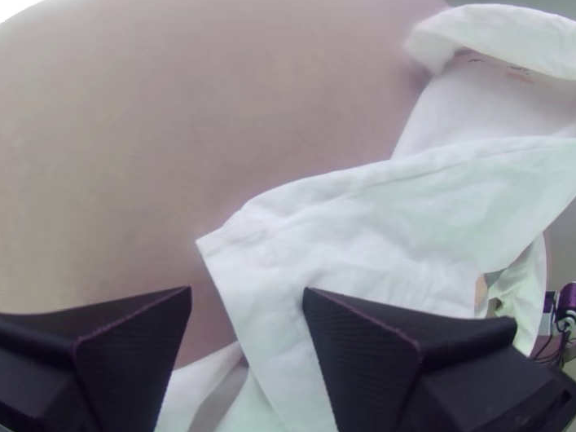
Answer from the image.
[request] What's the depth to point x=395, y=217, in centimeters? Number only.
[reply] 14.0
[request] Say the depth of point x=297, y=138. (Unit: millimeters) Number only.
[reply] 175
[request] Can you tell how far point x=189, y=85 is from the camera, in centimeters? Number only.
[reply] 14.9
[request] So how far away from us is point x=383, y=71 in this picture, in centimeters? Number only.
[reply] 22.9
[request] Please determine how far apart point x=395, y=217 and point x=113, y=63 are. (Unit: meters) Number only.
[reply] 0.188
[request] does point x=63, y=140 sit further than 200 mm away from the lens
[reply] no
